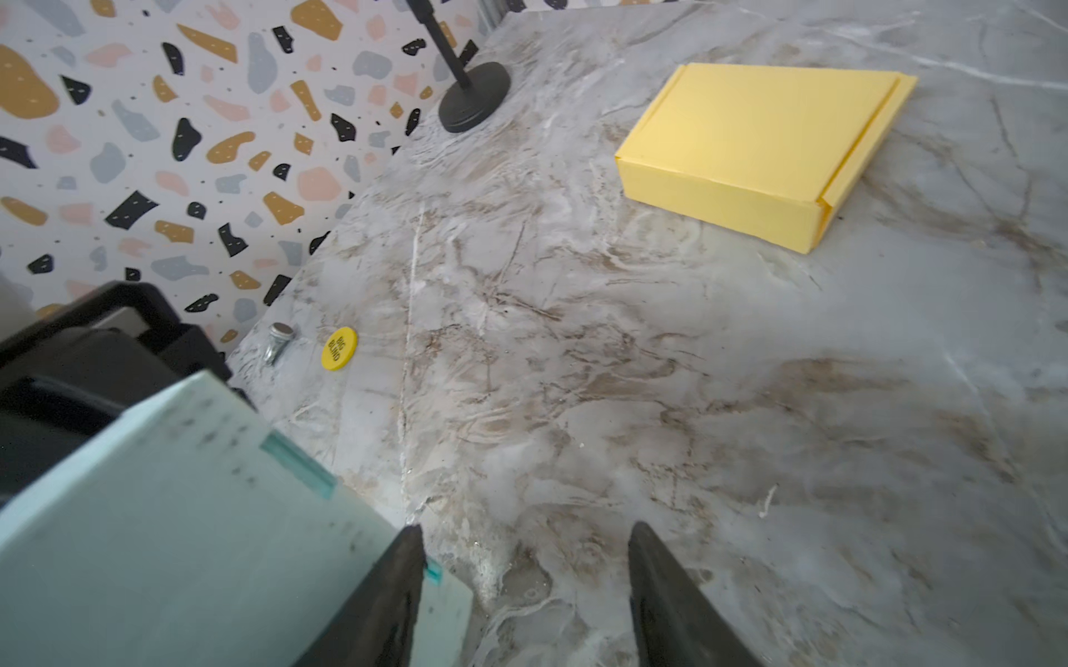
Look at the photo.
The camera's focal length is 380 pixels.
> I'd like the distance from the camera to the yellow chip seen at <339, 348>. [metres] Roughly is fine. Number only.
0.43
> How far away from the viewer does the yellow box seen at <751, 147> sit, in metres? Roughly is fine. Number only.
0.25
> Work out how far the yellow box seen at <751, 147> is from the yellow chip seen at <339, 348>. [metres] Roughly is fine. Number only.
0.43
> How far does the yellow box seen at <751, 147> extend at its longest, in metres? Roughly is fine. Number only.
0.16
